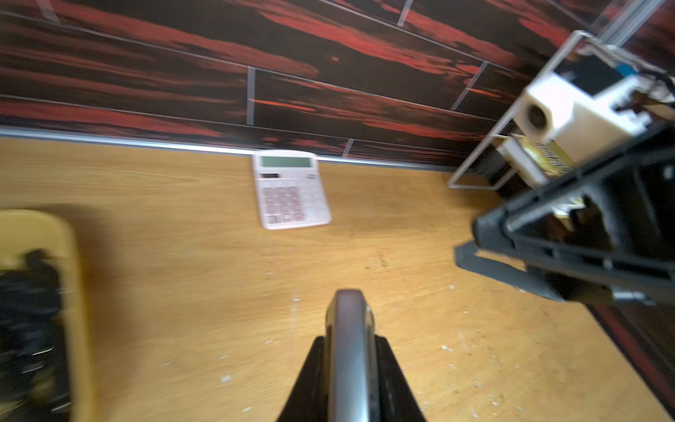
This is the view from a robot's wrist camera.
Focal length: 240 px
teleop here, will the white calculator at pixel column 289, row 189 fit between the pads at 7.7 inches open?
yes
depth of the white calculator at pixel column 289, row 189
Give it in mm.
Roughly 429 millimeters.
